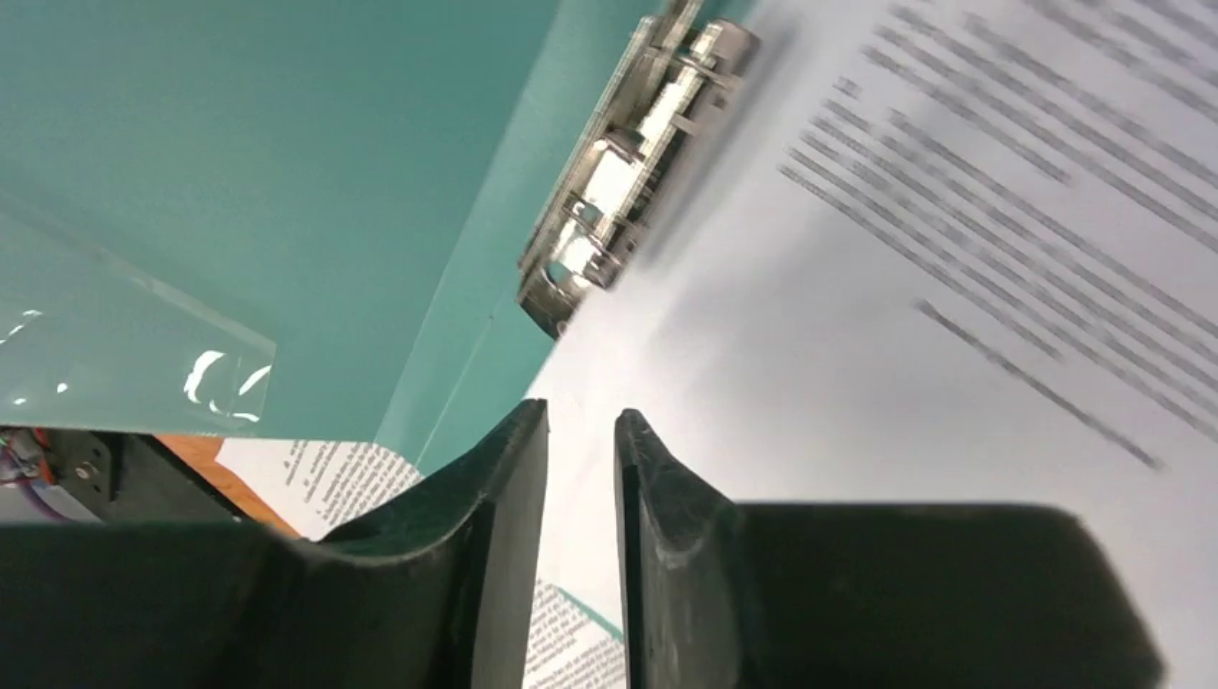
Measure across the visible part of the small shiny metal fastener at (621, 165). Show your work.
Real span ≈ 2.7 cm
Endpoints: (580, 139), (663, 191)
Span in the image = √((663 − 580)² + (191 − 139)²) = 98 px
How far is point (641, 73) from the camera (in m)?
0.15
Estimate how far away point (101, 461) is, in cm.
36.7
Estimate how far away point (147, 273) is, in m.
0.17
